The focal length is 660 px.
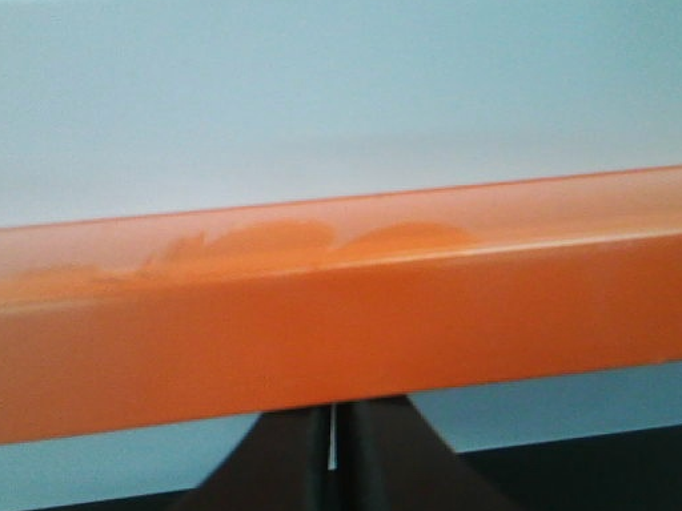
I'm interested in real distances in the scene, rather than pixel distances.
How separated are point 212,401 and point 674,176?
0.088m

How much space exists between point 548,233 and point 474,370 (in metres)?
0.022

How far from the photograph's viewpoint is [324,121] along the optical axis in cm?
10.8

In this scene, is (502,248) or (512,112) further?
(512,112)

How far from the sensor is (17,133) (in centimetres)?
10.3

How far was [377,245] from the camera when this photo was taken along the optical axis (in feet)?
0.303

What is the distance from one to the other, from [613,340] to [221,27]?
74 mm

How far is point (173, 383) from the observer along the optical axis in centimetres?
9.0

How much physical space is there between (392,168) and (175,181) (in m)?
0.037

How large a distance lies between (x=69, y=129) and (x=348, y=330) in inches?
2.19

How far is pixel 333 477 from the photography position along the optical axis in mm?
106

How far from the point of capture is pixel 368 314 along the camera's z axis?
3.50 inches

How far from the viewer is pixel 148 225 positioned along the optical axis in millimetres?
108

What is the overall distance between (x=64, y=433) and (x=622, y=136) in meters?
0.103

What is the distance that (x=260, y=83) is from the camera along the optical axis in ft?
0.340

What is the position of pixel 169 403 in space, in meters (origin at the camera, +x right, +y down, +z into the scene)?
(-0.023, 0.020, 0.091)

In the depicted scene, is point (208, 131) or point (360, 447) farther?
point (208, 131)

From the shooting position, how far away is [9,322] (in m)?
0.085

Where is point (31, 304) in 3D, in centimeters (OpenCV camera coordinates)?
(-4.0, 0.6, 8.5)

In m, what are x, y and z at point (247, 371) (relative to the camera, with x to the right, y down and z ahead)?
(-0.013, 0.016, 0.090)
